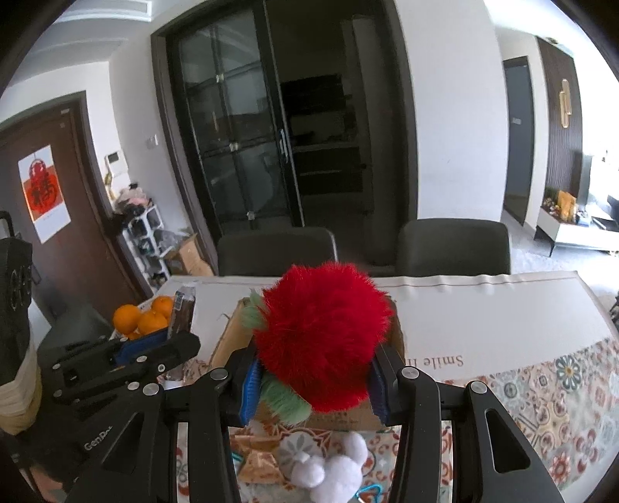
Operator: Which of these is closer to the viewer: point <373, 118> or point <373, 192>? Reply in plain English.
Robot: It's point <373, 118>.
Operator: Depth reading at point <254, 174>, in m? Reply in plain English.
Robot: Close to 1.46 m.
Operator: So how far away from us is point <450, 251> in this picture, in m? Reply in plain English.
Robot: It's 0.58 m away.
